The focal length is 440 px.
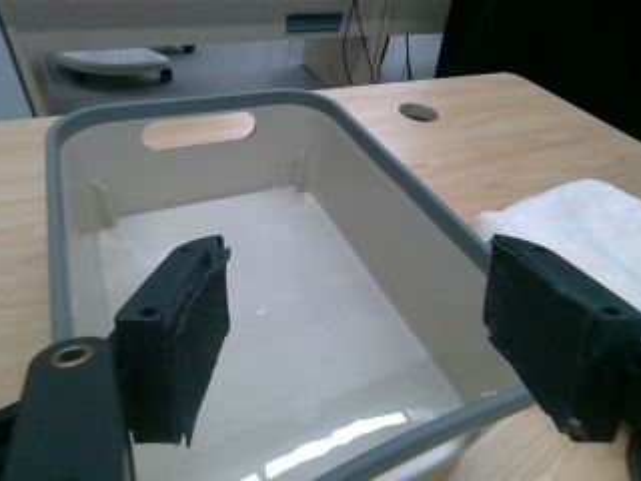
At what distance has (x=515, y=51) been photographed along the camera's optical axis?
1.31m

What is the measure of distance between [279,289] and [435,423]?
166 millimetres

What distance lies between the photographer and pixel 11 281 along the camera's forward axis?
0.28 metres

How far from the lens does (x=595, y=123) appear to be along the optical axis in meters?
0.58

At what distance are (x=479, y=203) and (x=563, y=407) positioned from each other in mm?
355

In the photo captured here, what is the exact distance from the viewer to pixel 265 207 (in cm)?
35.7

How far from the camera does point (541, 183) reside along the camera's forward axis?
0.45m

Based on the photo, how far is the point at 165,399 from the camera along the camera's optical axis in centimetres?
6.9

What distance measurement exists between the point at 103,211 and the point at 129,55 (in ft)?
5.57

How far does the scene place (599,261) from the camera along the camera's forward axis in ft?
0.91

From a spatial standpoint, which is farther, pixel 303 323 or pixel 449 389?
pixel 303 323

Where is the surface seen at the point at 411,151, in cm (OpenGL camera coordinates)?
(9.7, 9.5, -46.4)

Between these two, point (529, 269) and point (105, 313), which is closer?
point (529, 269)

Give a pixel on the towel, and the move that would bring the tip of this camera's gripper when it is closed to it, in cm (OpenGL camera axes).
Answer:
[609, 241], offset (19.4, 0.7, -19.1)

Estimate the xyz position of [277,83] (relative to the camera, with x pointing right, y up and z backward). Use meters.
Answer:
(-0.191, 0.695, -1.917)

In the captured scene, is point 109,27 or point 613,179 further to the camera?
point 109,27

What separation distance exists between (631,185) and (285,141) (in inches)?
14.91

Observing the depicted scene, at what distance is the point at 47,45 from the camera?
117.1 centimetres
